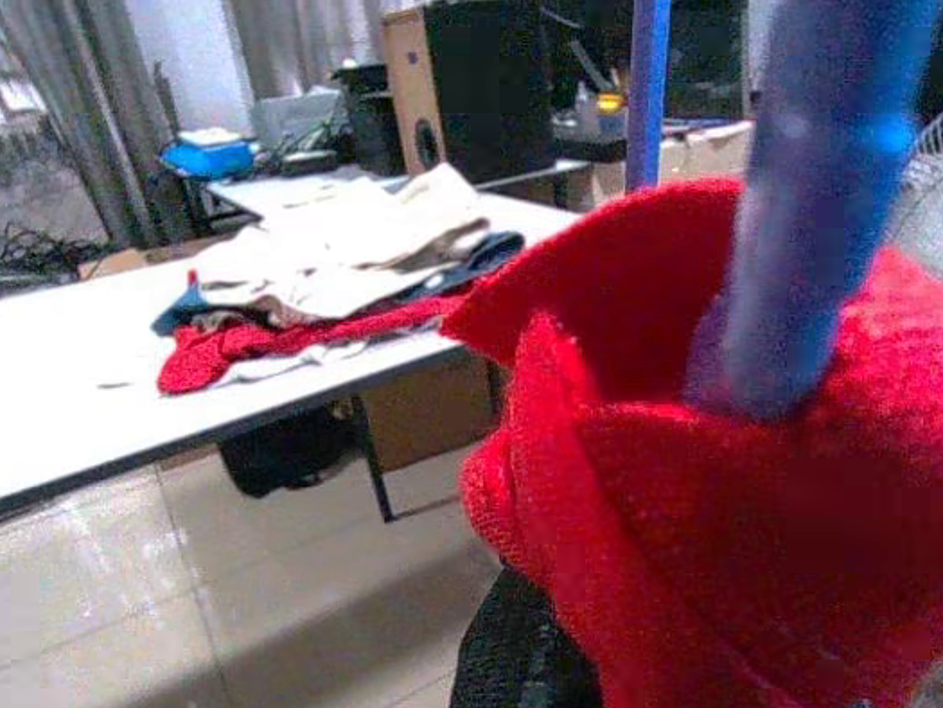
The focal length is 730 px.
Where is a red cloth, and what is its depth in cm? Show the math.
Position in the image: (755, 577)
Opposite edges: (598, 210), (910, 693)
Size in the image = sqrt((910 - 598)**2 + (693 - 210)**2) = 575 px
Physical size ~ 4.5 cm
Depth = focal length * physical size / size in the image = 730 * 4.5 / 575 = 5.7 cm
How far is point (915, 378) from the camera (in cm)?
4.9
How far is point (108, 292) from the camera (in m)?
1.06
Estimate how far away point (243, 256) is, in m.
0.91
